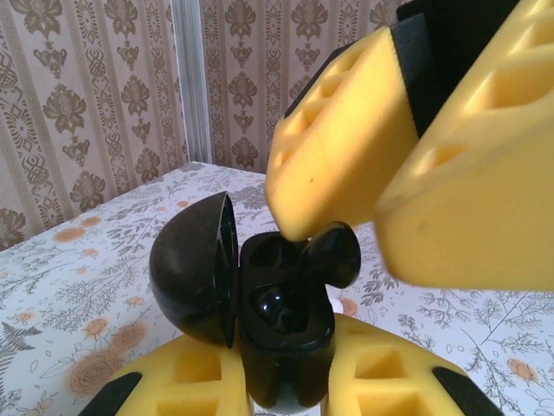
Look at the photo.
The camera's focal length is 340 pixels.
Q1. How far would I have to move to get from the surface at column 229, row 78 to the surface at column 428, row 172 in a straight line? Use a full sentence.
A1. The distance of the surface at column 229, row 78 from the surface at column 428, row 172 is about 72.3 cm.

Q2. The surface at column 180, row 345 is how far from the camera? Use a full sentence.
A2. In this image, the depth of the surface at column 180, row 345 is roughly 7.4 cm.

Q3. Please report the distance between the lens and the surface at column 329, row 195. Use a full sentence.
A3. Along the camera's viewing axis, the surface at column 329, row 195 is 8.9 cm out.

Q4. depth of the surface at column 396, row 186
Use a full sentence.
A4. From the viewpoint of this photo, the surface at column 396, row 186 is 5.3 cm away.

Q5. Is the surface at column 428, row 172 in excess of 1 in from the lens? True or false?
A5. true

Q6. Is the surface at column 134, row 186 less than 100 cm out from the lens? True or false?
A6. true

